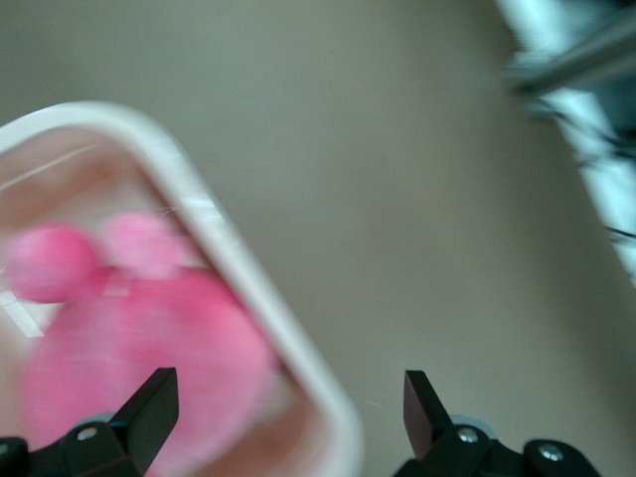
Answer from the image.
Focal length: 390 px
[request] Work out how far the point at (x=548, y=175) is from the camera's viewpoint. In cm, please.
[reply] 47.7 cm
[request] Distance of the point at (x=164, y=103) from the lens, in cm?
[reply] 37.1 cm
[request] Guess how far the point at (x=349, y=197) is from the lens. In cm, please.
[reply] 42.0 cm
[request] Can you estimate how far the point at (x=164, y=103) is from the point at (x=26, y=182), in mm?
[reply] 138 mm
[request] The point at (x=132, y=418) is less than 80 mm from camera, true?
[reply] nope
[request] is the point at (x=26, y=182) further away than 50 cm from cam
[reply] nope
